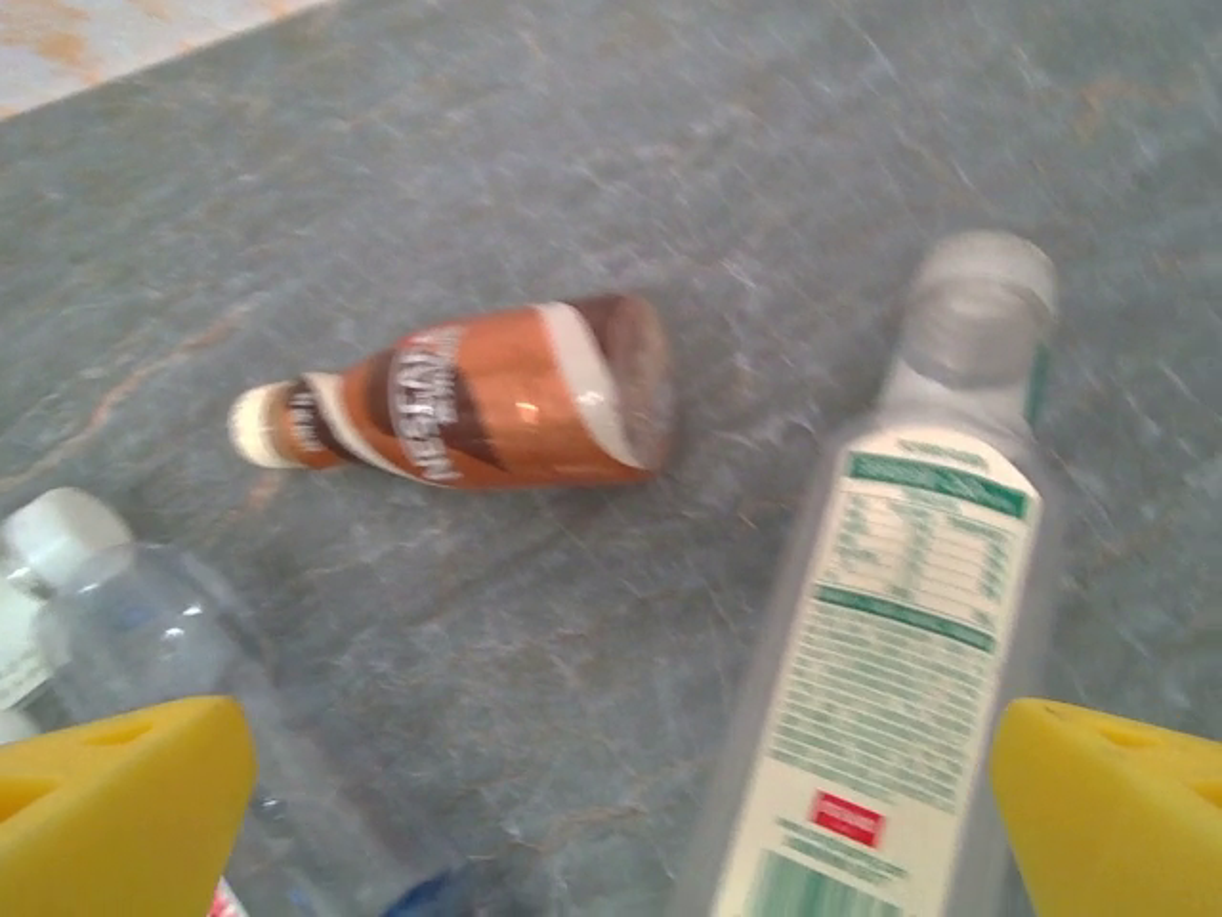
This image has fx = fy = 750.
Hey, in this wrist-cam shot, is the white label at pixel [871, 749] down or up from the red-yellow labelled bottle?
Down.
Would the red-yellow labelled bottle be too wide for fingers opened to 10 cm?
No.
To get to the red-yellow labelled bottle, must the white label move right or left in the picture?
Left.
